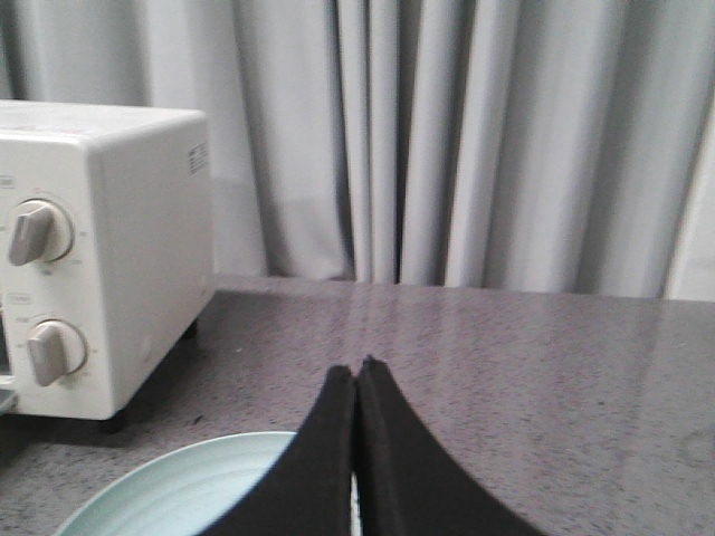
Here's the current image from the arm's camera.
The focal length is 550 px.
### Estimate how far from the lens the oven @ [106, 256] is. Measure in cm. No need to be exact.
32 centimetres.

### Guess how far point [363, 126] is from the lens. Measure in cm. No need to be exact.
63 centimetres.

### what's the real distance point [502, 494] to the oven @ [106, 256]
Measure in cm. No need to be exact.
28 centimetres.

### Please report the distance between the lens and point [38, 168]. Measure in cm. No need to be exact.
30 centimetres.

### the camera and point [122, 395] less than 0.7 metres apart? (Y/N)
Y.

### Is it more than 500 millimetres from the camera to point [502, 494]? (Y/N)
N.

